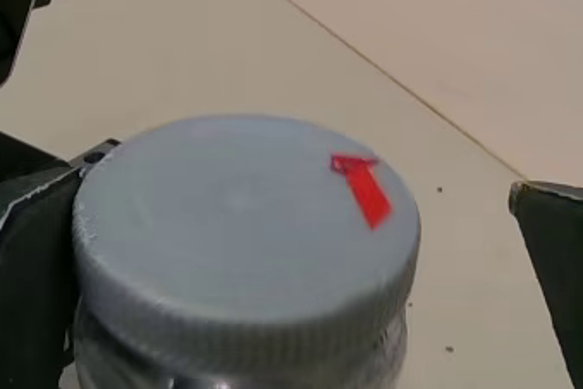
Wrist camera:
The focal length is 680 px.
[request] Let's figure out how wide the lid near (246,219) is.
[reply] The lid near (246,219): about 4.4 cm.
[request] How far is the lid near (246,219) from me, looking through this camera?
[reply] Somewhere near 8.6 cm.
